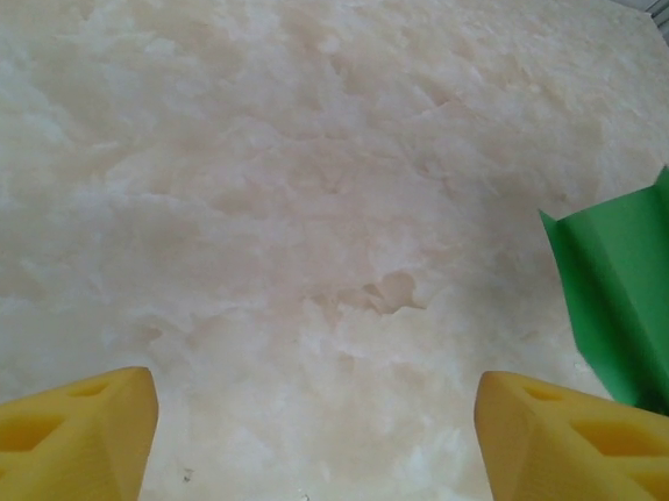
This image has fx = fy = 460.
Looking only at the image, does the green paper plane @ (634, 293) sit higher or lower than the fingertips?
higher
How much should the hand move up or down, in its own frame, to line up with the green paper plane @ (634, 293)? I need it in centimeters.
down 5.2 cm
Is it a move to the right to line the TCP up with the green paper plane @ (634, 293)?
yes
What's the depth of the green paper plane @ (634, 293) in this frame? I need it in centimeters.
21.6 cm
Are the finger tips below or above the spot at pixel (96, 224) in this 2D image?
below
